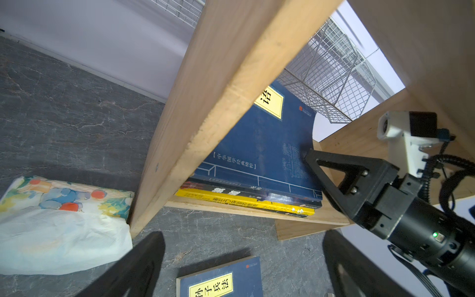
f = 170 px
[request] Name the horizontal side of the yellow label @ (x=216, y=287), as seen in the picture, where the gripper is.
[reply] right
[request] Is moving left what the yellow book must do to come in line with the stationary gripper?
[reply] no
[request] Picture-wise, is the yellow label up or down from the yellow book?
[reply] down
[request] Which is true of the yellow label compared with the yellow book: it is farther from the camera, or it is closer to the camera?
[reply] farther
